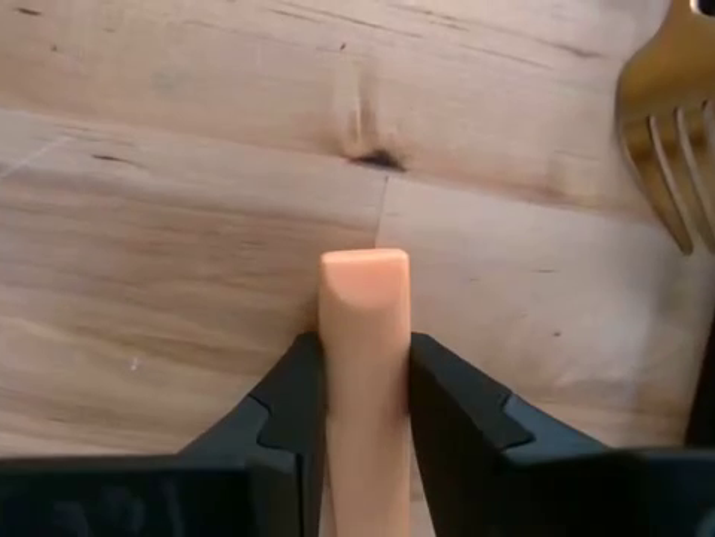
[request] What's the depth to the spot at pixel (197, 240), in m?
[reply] 0.101 m.
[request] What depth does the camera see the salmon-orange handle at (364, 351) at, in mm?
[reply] 96 mm.
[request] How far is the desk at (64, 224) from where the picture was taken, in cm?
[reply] 9.6 cm.
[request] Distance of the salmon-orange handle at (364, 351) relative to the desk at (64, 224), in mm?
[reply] 67 mm.
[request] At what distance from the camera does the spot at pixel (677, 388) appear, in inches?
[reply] 4.8 in.
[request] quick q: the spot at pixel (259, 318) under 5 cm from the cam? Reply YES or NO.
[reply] NO.
